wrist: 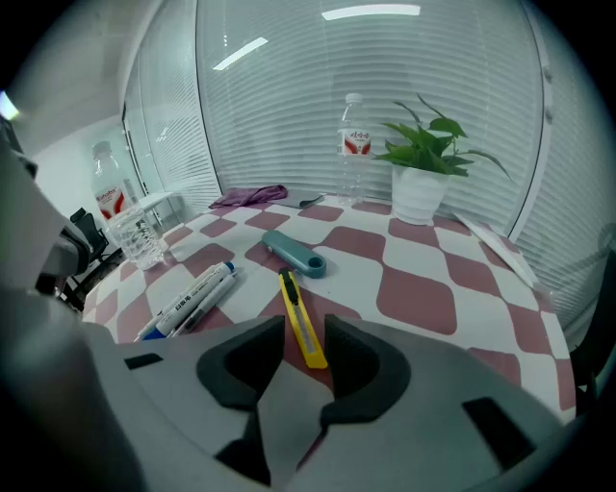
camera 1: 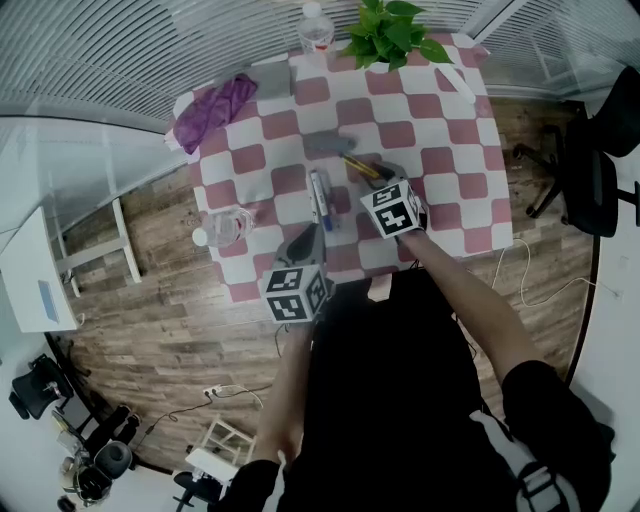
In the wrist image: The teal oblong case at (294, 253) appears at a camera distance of 168 millimetres.
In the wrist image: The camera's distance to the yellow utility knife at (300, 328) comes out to 108 millimetres.
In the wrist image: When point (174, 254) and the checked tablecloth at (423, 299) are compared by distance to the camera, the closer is the checked tablecloth at (423, 299).
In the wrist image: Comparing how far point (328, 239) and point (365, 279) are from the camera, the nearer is point (365, 279).
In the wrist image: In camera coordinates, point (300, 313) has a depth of 121 millimetres.
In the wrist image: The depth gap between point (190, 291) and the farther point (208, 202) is 619 millimetres.
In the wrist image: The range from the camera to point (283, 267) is 160 millimetres.
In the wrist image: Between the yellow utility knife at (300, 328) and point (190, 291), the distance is 123 millimetres.
